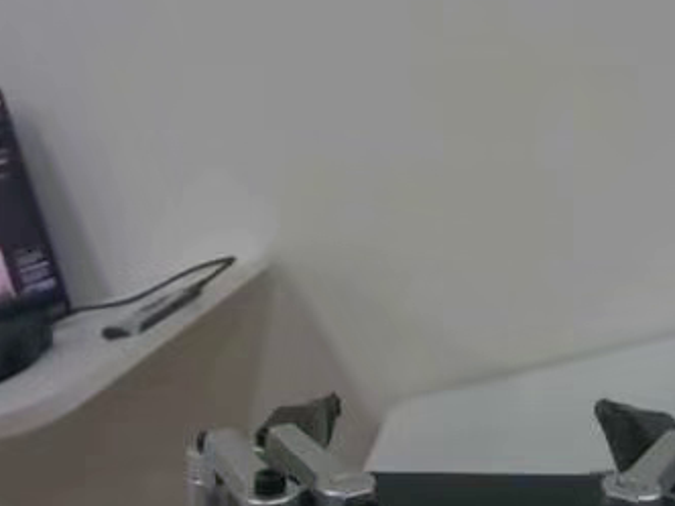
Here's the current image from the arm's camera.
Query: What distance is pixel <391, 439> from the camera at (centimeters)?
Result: It's 67.6 centimeters away.
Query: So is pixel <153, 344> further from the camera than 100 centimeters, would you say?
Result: No.
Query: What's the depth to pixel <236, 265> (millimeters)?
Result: That's 715 millimeters.
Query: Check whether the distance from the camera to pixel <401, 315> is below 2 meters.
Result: Yes.
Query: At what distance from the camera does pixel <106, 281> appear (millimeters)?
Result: Roughly 825 millimeters from the viewpoint.
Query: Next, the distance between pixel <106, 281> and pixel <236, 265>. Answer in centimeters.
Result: I get 19.7 centimeters.
